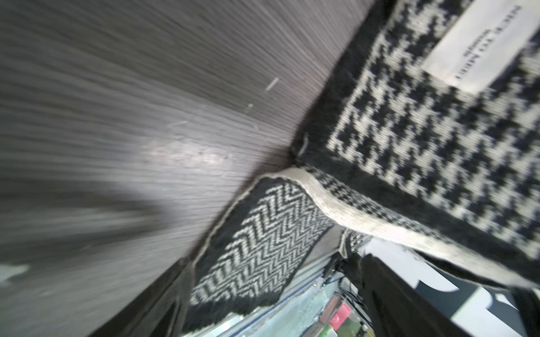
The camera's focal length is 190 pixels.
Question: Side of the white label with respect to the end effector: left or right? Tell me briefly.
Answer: That's right.

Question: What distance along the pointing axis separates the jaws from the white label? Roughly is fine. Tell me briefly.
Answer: Looks like 8 cm.

